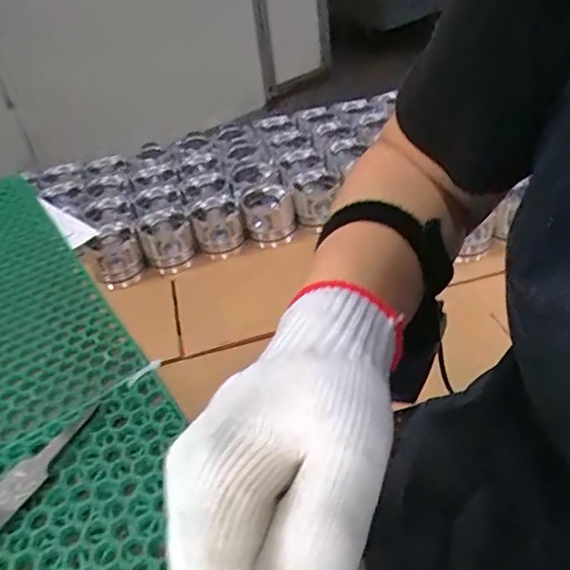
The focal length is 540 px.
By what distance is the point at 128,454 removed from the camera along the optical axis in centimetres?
27.9

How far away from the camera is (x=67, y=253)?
451mm

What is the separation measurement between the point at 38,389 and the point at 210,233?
0.659 meters

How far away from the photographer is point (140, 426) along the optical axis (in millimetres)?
292

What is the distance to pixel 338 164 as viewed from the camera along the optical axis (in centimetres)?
103.3

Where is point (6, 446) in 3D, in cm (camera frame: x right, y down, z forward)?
(-15.1, 8.7, 29.2)

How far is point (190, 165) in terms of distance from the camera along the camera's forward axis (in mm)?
1138

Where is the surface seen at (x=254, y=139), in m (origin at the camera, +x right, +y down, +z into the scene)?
(-0.065, -0.310, 1.146)

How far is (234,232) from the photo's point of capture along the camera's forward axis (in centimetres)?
96.7

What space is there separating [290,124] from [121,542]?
1.060 meters

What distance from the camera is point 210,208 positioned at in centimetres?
100.4

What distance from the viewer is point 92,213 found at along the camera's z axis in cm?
105.0

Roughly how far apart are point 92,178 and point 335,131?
1.745 feet

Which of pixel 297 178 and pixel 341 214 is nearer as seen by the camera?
pixel 341 214

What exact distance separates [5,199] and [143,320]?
505mm

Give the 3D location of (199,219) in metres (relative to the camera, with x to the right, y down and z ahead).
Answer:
(-0.154, -0.119, 0.973)

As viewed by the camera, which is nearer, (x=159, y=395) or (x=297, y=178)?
(x=159, y=395)

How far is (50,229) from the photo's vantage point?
18.85 inches

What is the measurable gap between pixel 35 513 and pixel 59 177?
1.085 m

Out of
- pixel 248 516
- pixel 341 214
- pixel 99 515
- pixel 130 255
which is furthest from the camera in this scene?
pixel 130 255

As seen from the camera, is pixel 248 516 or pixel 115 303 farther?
pixel 115 303

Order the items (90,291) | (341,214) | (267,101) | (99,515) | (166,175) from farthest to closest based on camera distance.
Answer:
1. (267,101)
2. (166,175)
3. (90,291)
4. (341,214)
5. (99,515)

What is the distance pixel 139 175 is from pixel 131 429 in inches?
36.35
